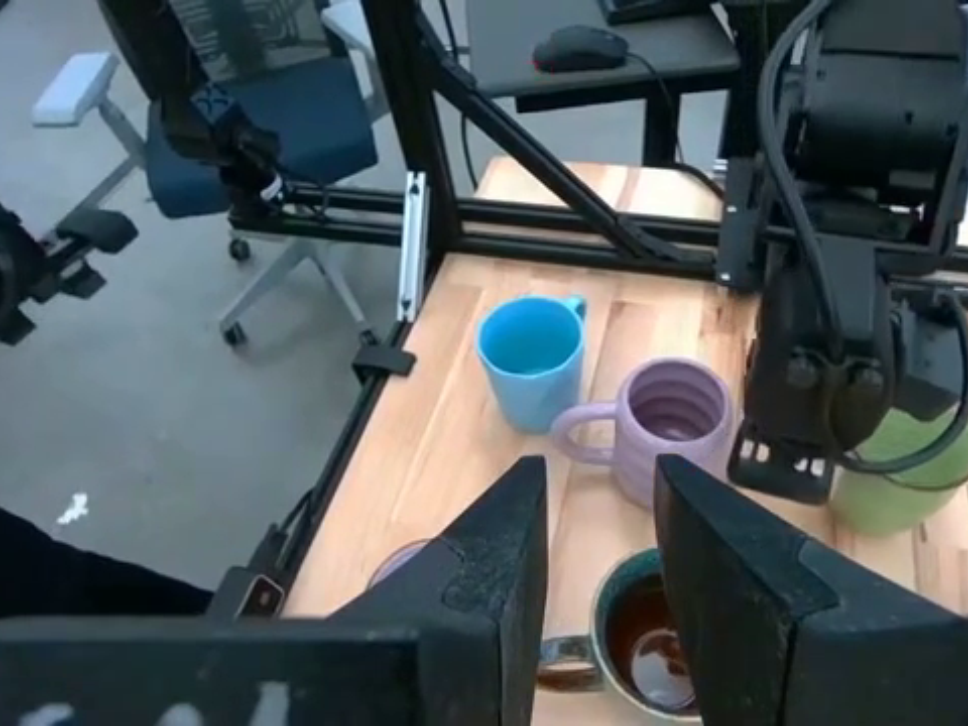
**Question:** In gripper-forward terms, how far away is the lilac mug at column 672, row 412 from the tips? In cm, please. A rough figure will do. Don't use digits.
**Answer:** Thirty-eight centimetres

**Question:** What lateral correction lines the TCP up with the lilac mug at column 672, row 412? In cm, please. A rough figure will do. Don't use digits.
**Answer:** Right by nine centimetres

